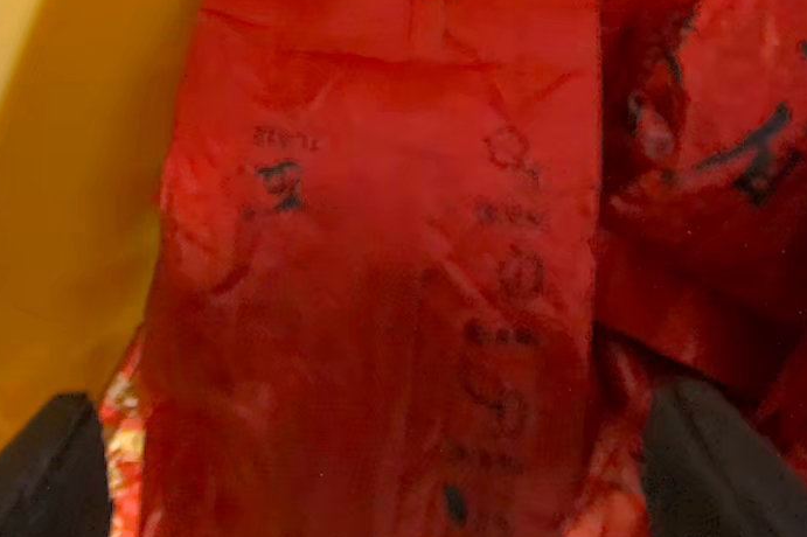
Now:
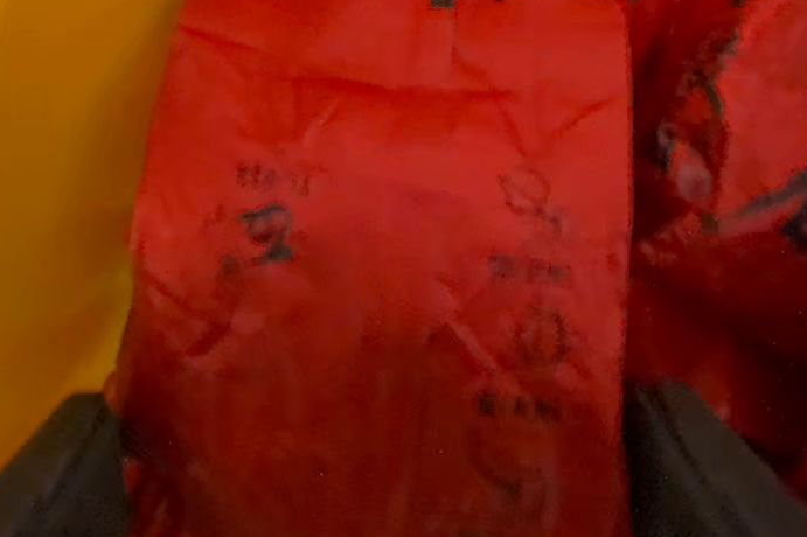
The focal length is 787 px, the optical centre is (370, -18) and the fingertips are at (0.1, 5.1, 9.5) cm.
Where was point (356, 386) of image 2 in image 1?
[360, 318]
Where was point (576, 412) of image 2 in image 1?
[552, 340]
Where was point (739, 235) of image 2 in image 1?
[697, 188]
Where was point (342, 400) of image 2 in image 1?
[348, 331]
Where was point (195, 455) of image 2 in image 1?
[219, 381]
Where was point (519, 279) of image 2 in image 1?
[501, 225]
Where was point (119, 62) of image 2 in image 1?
[150, 40]
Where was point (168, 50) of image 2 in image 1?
[193, 29]
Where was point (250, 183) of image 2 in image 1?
[266, 143]
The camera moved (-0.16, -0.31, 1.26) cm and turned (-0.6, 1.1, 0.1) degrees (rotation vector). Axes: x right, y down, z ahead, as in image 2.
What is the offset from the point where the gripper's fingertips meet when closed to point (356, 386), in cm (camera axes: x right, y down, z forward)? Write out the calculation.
In image 1: (360, 318)
Lens distortion: small
Without the rotation = (360, 318) rotated by (0.6, -1.1, -0.1) degrees = (346, 308)
Shift in y = 308 - 386 = -78 px
Pixels from centre = 308 - (-18) = 326 px
Depth = (focal length * move down - pixels from centre * move ahead) / shift = (787 * (-0.31) - 326 * 1.26) / (-78) = (-243.97 - 410.76) / (-78) = -654.73 / (-78) = 8.4 cm
Right of the camera ≈ -0.2 cm
Down from the camera ≈ 4.0 cm
Offset = (right, down, depth) - fingertips = (-0.2, 4.0, 8.4) - (0.1, 5.1, 9.5) = (-0.3, -1.1, -1.1) cm
Between the fingers? maybe
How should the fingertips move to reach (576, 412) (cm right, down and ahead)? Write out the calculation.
In image 1: (552, 340)
Lens distortion: small
Without the rotation = (552, 340) rotated by (0.6, -1.1, -0.1) degrees = (536, 328)
Shift in y = 328 - 412 = -84 px
Pixels from centre = 328 - (-18) = 346 px
Depth = (focal length * move down - pixels from centre * move ahead) / shift = (787 * (-0.31) - 346 * 1.26) / (-84) = (-243.97 - 435.96) / (-84) = -679.93 / (-84) = 8.1 cm
Right of the camera ≈ 2.1 cm
Down from the camera ≈ 4.1 cm
Offset = (right, down, depth) - fingertips = (2.1, 4.1, 8.1) - (0.1, 5.1, 9.5) = (2.0, -1.0, -1.4) cm
Between the fingers? maybe
